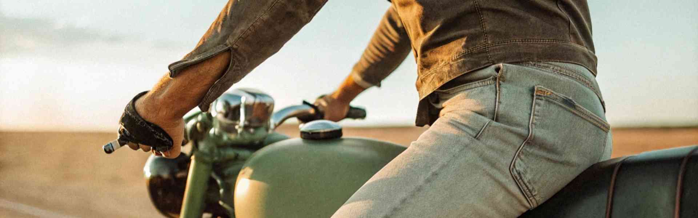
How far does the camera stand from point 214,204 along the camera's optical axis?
2031 millimetres

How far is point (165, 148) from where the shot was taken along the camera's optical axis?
1.63 meters

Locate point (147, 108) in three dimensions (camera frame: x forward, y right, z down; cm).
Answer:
(150, -51, 0)

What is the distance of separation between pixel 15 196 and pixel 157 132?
9.63 m

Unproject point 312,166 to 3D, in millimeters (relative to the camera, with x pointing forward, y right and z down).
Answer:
(1587, -97, 155)

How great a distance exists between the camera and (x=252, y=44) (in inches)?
52.8

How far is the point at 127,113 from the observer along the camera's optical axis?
1.55m

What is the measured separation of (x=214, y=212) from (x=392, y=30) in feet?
2.88

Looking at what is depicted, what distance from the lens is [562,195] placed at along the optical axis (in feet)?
3.90

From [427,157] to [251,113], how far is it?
1.05 meters

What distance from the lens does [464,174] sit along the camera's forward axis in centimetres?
113

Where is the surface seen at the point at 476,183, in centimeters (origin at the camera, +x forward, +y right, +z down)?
(113, 24, 14)

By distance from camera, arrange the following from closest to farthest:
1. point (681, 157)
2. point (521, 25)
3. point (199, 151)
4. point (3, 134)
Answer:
1. point (681, 157)
2. point (521, 25)
3. point (199, 151)
4. point (3, 134)

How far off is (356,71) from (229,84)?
2.97ft

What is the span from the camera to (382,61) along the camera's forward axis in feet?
6.98

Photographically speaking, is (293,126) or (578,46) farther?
(293,126)

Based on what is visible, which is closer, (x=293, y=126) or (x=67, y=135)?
(x=293, y=126)

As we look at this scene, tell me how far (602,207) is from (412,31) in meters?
0.59

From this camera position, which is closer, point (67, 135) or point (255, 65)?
point (255, 65)

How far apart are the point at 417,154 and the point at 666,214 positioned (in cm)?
44

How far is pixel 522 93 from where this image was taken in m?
1.21

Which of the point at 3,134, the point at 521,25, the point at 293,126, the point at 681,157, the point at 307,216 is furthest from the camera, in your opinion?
the point at 3,134

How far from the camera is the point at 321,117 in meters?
2.29
